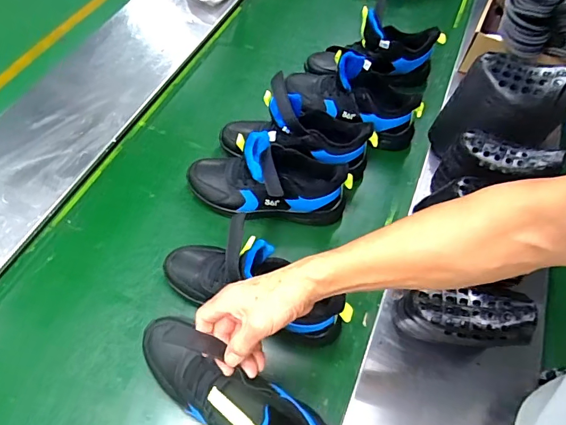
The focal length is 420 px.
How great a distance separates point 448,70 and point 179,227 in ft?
2.439

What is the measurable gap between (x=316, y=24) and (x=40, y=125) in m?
0.760

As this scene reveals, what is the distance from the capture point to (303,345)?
65.8cm

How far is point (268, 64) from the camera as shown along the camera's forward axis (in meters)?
1.039

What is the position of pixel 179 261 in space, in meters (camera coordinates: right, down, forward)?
(-0.169, 0.078, 0.665)

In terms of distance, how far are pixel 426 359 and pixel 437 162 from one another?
38.2 centimetres

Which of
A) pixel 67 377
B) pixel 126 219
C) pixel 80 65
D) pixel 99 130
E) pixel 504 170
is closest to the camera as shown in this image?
pixel 67 377

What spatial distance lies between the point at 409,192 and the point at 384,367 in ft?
1.108

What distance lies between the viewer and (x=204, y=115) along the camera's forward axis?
35.66 inches

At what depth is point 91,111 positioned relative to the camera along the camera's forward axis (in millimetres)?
849

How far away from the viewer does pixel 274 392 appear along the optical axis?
1.689ft

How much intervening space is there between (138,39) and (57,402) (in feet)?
2.721

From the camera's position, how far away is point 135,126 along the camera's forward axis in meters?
0.877

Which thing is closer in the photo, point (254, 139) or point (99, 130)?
point (254, 139)

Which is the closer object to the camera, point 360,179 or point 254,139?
point 254,139

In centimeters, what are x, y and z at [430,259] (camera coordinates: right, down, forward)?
(13.9, 4.4, 40.8)

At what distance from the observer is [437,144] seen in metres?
0.866

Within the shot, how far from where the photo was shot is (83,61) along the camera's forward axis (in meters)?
0.934

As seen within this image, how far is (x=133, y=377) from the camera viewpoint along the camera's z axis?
0.600 meters

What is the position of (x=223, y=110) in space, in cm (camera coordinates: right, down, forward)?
(-13.4, -22.7, 91.7)

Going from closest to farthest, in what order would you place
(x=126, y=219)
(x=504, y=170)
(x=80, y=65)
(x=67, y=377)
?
(x=67, y=377)
(x=504, y=170)
(x=126, y=219)
(x=80, y=65)

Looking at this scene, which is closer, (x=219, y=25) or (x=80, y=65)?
(x=80, y=65)

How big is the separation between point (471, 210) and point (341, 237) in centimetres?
38.4
